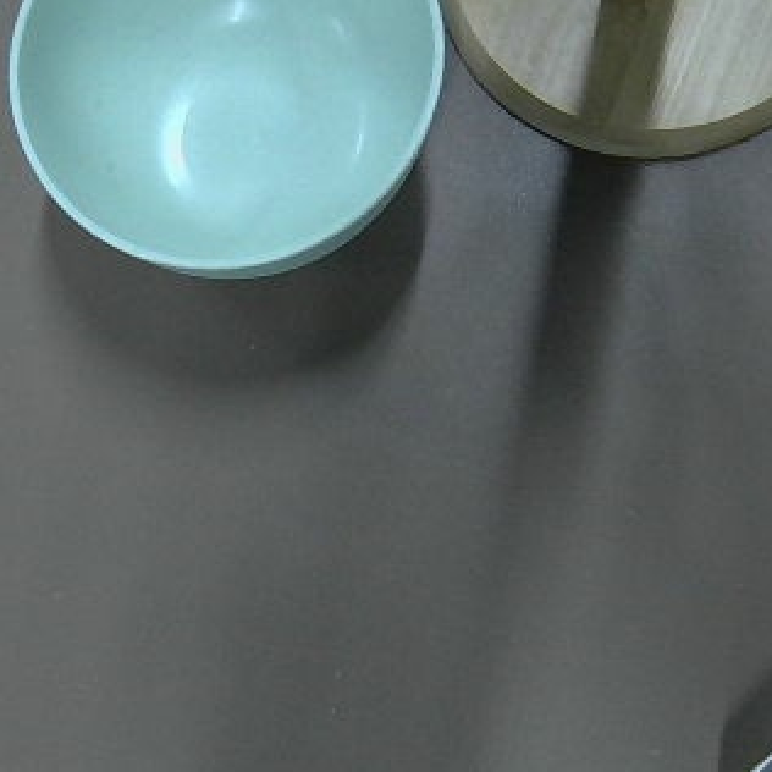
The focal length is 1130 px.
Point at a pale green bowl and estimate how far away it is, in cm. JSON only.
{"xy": [225, 79], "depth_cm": 39.1}
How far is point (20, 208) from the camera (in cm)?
40.2
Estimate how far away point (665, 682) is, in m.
0.362
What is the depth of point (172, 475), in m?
0.385
